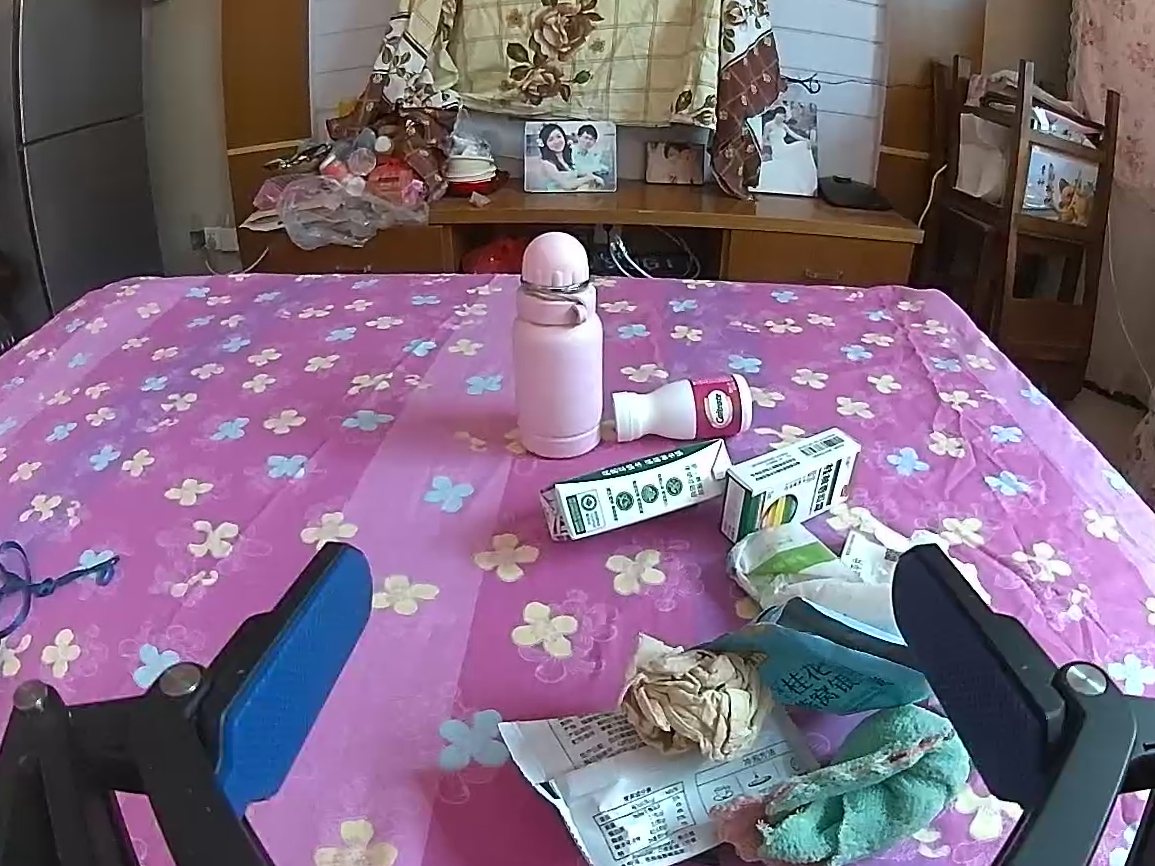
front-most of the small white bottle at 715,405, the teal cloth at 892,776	teal cloth
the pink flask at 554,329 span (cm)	16.9
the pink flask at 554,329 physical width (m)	0.065
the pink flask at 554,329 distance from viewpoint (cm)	42.6
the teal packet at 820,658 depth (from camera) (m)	0.217
